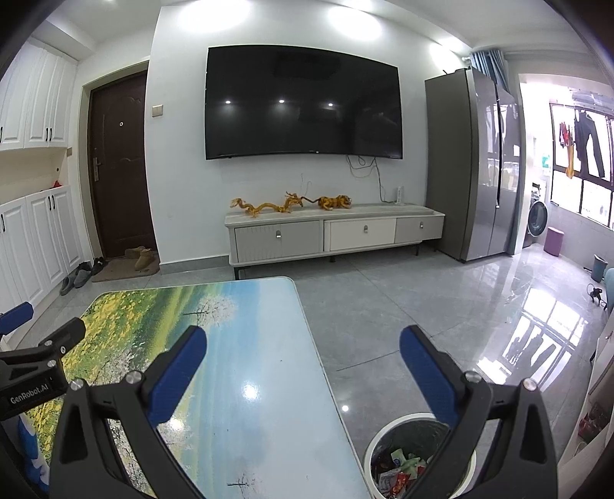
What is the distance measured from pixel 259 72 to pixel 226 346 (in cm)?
165.9

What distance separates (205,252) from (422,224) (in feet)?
5.753

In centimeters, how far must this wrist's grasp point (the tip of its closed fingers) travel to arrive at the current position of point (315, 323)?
104.7

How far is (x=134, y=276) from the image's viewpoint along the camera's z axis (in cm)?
158.0

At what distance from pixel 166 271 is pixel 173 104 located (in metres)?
1.268

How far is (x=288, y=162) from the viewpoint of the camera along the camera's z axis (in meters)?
1.584

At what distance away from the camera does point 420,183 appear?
1970 millimetres

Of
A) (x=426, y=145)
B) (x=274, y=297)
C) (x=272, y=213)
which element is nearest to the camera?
(x=274, y=297)

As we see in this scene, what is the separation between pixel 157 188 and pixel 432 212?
7.300 ft

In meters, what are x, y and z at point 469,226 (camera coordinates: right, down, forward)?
(1.366, -0.263, 1.592)

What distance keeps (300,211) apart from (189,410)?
4.871 ft

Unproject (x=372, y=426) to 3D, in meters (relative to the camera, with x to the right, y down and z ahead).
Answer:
(0.220, 0.541, 0.597)

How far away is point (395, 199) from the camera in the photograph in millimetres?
1953

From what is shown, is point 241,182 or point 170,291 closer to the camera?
point 170,291

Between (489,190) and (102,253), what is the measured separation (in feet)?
12.462

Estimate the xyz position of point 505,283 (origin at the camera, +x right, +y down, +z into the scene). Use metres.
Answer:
(1.604, 0.201, 1.352)

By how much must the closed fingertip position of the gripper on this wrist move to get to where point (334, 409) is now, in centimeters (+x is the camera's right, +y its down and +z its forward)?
(3.8, 15.6, 12.6)

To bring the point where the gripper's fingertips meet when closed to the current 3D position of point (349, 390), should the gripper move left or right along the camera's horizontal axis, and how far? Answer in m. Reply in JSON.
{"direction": "right", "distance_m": 0.163}

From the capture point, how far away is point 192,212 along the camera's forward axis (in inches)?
60.51

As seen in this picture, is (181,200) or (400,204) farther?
(400,204)

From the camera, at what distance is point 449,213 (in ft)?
5.851

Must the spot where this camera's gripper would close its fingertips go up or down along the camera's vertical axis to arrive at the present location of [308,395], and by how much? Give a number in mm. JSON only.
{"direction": "down", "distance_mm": 147}

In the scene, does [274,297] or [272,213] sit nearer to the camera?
[274,297]

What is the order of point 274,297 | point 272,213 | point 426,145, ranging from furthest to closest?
point 426,145, point 272,213, point 274,297

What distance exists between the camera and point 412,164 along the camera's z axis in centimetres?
187.1

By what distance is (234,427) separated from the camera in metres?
0.227

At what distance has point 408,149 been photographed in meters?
1.807
